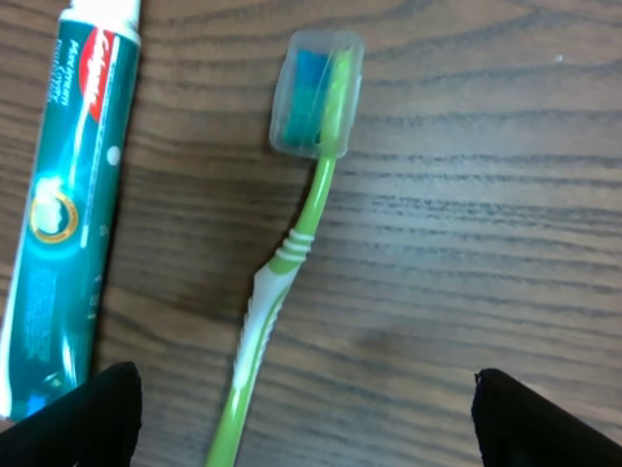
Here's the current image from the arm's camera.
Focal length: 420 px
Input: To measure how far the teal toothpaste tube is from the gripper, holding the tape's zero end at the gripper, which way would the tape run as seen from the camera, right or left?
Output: Left
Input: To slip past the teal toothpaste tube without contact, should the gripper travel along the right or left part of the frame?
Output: Right
